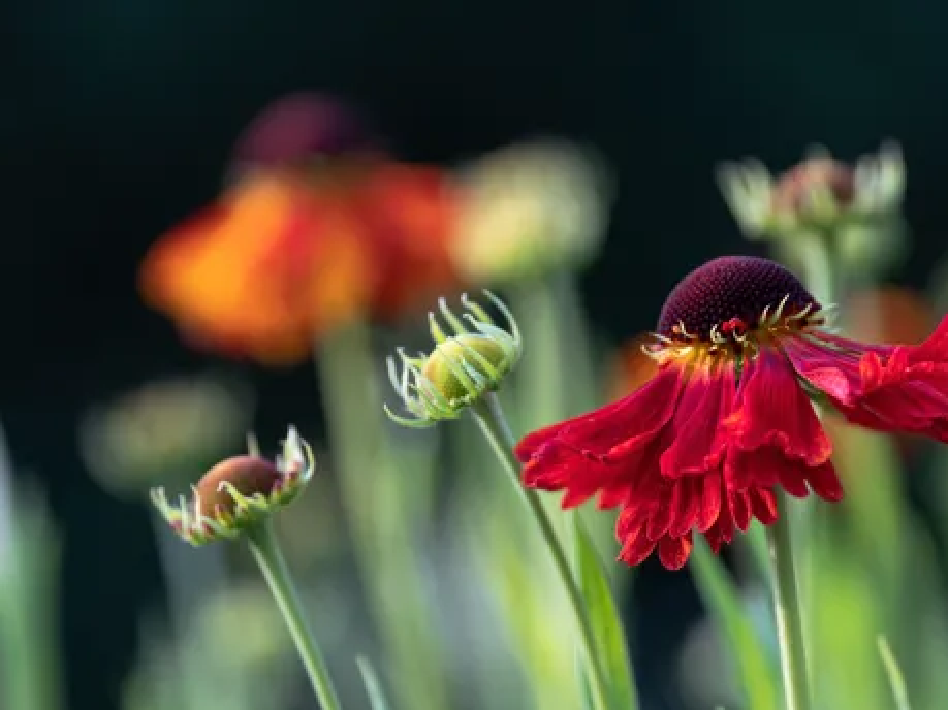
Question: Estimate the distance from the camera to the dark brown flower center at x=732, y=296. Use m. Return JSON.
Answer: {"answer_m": 0.288}

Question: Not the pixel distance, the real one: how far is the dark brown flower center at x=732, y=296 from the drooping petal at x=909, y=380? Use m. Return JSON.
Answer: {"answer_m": 0.026}

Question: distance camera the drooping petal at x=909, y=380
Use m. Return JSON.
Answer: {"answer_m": 0.270}

